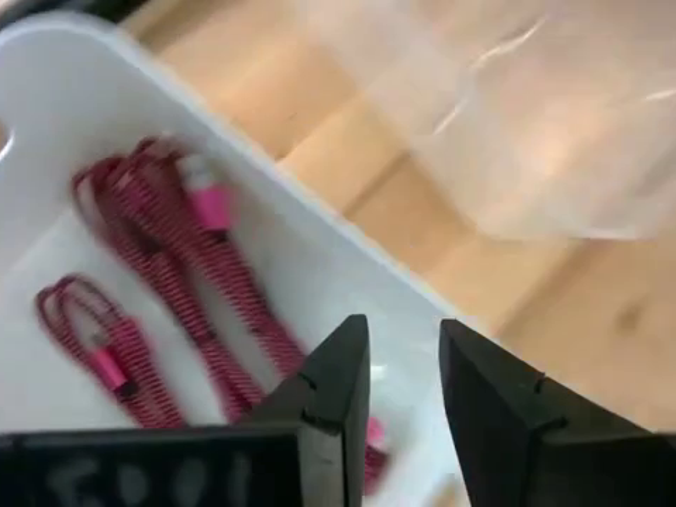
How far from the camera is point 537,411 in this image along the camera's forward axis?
6.1 cm

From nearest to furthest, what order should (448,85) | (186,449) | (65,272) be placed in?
(186,449)
(65,272)
(448,85)

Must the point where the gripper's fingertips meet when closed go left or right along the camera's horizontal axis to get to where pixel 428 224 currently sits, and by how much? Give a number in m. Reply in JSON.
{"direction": "right", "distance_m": 0.026}

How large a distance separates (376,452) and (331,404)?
0.152m

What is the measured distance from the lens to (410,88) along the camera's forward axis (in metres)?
0.223

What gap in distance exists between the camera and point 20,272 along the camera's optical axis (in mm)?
192

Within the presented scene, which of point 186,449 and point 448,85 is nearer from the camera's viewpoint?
point 186,449

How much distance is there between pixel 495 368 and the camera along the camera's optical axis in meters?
0.076

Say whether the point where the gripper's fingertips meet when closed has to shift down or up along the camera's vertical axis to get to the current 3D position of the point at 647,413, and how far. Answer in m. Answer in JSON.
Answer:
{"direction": "down", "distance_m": 0.060}

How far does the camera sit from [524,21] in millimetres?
233

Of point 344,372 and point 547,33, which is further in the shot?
point 547,33

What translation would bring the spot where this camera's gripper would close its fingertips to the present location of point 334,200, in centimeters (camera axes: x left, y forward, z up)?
(1.9, 10.5, 4.4)

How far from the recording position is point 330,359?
0.082 metres

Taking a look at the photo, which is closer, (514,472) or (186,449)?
(186,449)

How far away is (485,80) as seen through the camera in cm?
22.7

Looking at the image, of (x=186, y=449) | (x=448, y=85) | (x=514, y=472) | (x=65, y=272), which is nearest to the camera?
(x=186, y=449)

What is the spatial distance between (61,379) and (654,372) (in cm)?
27.4

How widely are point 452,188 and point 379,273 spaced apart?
56 mm

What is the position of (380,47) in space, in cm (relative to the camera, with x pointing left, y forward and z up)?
(-2.1, 22.3, 10.1)

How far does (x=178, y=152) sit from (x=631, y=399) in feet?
0.804

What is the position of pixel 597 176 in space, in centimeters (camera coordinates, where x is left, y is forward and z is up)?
(-13.4, 22.7, 4.0)

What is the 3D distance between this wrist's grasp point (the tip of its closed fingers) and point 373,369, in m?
0.102

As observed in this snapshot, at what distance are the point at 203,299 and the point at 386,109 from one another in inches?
4.83

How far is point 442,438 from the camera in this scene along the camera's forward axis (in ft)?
0.665

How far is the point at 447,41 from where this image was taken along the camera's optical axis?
0.227m

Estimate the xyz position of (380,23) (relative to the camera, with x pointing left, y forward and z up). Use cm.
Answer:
(-2.1, 22.5, 11.4)

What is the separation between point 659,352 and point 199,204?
0.234 m
